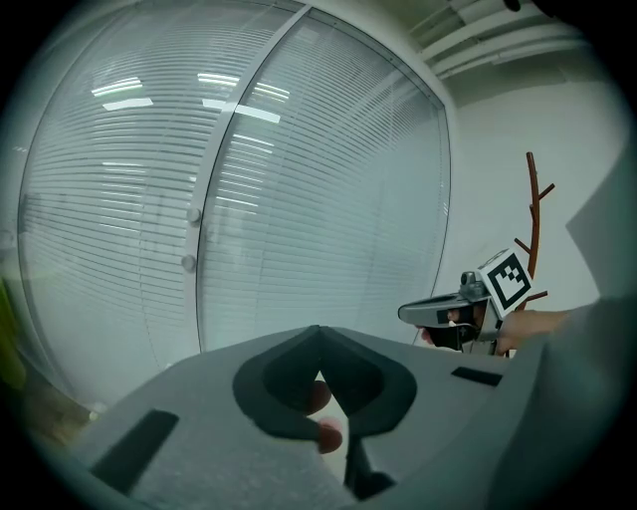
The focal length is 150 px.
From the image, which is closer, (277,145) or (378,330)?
(277,145)

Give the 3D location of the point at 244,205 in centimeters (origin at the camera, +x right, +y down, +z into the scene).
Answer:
(-18.3, -11.6, 33.6)

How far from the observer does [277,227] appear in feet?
1.242

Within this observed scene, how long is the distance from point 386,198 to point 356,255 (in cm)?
24.2

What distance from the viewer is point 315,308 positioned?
18.18 inches

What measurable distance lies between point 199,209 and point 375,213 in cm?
51.7

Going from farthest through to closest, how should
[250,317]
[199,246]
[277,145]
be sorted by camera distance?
[250,317]
[277,145]
[199,246]

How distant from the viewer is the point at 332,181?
1.368 feet

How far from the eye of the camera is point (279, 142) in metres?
0.339

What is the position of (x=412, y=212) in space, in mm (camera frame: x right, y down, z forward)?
(402, -175, 577)

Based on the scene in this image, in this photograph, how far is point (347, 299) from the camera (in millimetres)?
508

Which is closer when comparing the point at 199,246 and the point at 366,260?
the point at 199,246

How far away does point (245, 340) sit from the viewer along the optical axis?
38.8 centimetres

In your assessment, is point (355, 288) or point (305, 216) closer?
point (305, 216)

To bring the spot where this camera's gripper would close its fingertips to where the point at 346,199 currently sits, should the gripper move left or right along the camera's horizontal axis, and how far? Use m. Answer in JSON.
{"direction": "right", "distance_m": 0.076}

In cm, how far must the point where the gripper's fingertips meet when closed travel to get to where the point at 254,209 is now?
33.4

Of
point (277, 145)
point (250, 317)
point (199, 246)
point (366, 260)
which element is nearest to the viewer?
point (199, 246)

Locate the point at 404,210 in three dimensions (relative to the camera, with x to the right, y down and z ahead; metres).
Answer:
(0.348, -0.173, 0.554)

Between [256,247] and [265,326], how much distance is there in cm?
23.6

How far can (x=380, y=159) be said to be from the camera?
18.59 inches

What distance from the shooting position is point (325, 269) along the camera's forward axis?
1.491ft

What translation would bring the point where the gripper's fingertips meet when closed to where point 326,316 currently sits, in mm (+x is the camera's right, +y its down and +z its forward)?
(18, 161, 376)

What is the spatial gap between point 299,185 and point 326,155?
5.13 inches

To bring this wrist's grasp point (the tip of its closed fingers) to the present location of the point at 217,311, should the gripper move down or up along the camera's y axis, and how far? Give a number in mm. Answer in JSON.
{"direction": "down", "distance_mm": 104}

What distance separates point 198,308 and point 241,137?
45.3cm

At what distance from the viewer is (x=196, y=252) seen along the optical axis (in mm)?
296

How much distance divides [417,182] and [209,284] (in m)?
0.856
